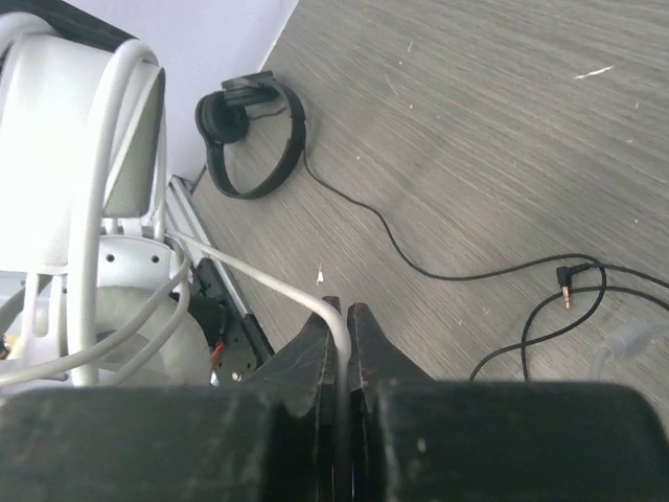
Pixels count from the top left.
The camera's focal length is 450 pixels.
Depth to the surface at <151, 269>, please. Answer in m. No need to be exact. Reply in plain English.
The distance from the camera to the surface at <151, 269> is 0.25 meters.
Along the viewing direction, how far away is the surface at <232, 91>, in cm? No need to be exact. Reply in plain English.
In this image, the depth of the surface at <232, 91> is roughly 56 centimeters.
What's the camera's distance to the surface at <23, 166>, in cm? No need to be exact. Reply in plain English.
The depth of the surface at <23, 166> is 15 centimeters.
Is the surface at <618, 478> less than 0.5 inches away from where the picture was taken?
No
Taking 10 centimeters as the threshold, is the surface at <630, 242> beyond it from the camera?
Yes
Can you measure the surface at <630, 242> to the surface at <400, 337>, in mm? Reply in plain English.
The straight-line distance between the surface at <630, 242> and the surface at <400, 337> is 179 millimeters.
